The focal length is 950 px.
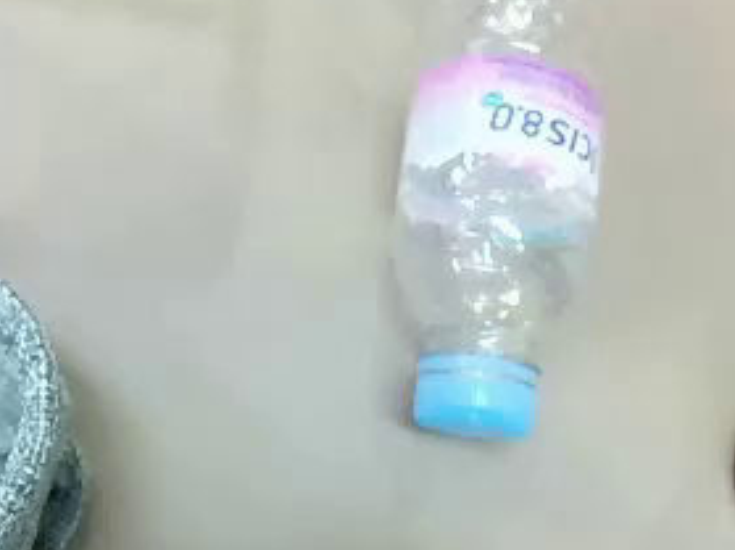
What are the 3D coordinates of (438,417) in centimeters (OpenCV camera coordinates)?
(2.0, 3.9, 26.0)

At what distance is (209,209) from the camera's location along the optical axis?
0.276 metres

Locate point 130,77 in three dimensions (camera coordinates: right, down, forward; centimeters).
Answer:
(-7.1, -6.1, 28.1)

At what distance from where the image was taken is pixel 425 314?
280 millimetres

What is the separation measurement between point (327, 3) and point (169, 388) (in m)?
0.133

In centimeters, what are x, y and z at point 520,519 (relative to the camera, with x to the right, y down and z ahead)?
(4.6, 7.2, 27.5)

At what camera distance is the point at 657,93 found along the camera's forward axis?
322 millimetres

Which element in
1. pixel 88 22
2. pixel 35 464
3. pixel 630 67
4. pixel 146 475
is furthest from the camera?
pixel 630 67

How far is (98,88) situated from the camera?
0.912ft

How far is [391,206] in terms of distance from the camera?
29.0cm

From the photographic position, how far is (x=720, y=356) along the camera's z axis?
0.303m

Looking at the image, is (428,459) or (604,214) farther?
(604,214)

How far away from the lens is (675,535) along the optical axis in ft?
0.935

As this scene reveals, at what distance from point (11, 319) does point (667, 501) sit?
21.0 cm

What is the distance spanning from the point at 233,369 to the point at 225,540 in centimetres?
4.8

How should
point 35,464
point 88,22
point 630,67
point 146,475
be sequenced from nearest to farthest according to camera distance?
point 35,464, point 146,475, point 88,22, point 630,67

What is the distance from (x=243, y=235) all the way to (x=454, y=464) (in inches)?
3.57

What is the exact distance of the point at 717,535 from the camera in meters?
0.289

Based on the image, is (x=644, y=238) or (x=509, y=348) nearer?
(x=509, y=348)

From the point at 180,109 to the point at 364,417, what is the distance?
0.351 feet

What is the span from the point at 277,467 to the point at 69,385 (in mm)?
63

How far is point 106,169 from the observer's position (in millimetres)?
273

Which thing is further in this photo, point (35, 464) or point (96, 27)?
point (96, 27)
